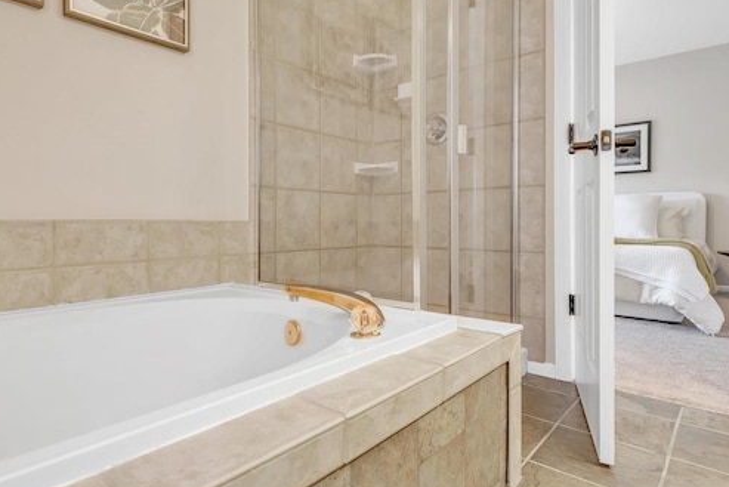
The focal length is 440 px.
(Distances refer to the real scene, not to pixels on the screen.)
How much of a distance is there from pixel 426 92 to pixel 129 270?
1.21 metres

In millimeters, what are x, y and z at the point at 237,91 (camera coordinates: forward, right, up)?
(1785, -534, 637)

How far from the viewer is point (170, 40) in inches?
59.4

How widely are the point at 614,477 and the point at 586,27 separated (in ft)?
4.59

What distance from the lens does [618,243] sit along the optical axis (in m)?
3.32

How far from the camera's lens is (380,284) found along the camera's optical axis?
1.94 metres

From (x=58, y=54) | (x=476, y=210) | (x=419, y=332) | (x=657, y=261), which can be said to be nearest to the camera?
(x=419, y=332)

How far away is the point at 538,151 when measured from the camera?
202 cm

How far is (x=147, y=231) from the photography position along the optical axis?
1475 millimetres

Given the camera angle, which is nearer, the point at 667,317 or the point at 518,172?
the point at 518,172

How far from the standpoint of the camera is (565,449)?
1423 millimetres

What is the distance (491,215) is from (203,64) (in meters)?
1.37

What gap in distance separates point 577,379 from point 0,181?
2.14 metres

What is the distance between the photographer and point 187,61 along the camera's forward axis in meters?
1.58

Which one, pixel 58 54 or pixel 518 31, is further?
pixel 518 31

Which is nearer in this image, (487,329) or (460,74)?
(487,329)

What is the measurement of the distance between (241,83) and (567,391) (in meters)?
1.84

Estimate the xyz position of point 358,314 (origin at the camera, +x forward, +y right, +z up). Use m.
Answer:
(1.02, -0.02, -0.16)

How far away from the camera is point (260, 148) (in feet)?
6.23

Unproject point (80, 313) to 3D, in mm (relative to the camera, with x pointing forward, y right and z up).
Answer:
(1165, -785, -191)

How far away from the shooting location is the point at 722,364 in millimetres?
2320

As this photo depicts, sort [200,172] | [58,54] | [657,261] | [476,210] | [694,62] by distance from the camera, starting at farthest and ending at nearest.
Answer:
[694,62]
[657,261]
[476,210]
[200,172]
[58,54]

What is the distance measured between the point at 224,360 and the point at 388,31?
158cm
